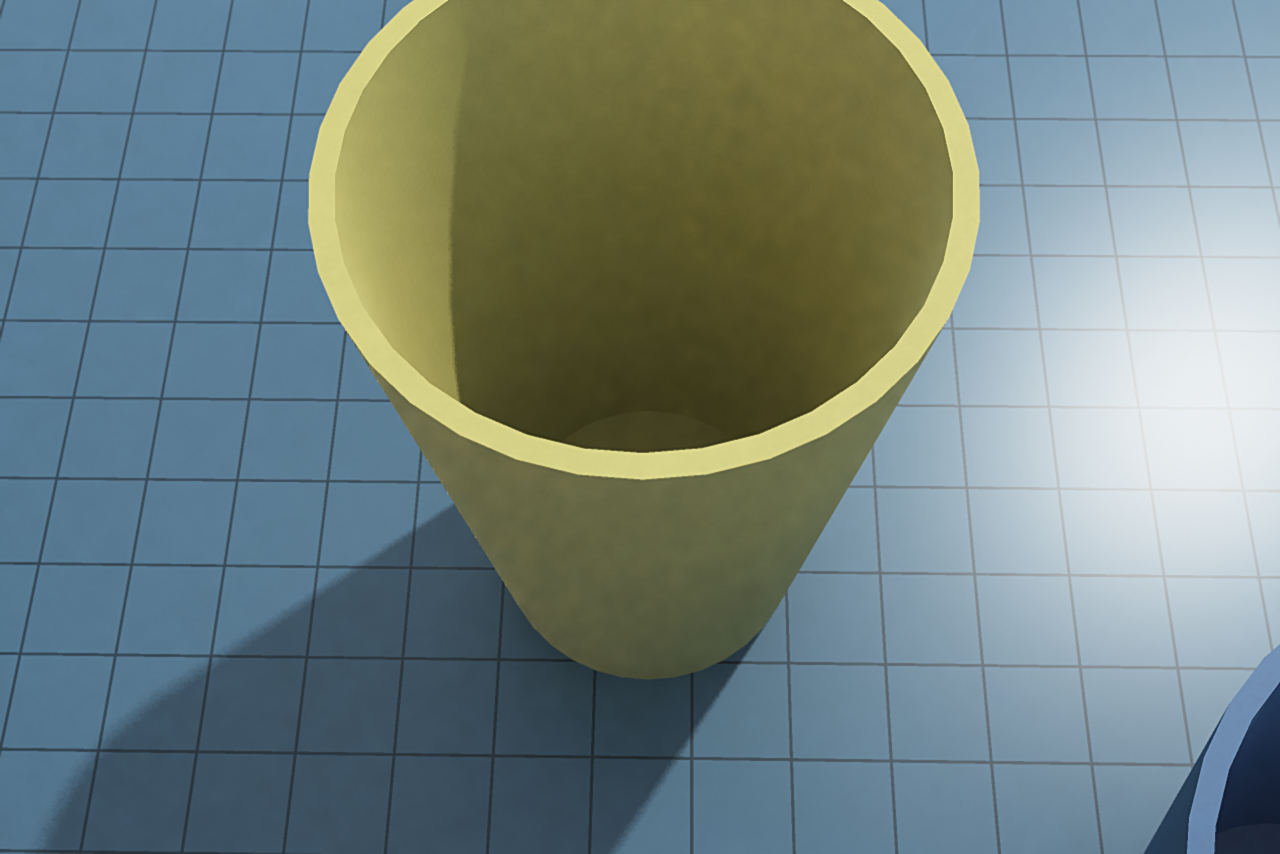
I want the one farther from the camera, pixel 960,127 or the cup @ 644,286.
The cup @ 644,286.
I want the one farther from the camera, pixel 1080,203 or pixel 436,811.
Pixel 1080,203.
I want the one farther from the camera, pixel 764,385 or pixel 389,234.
Pixel 764,385.
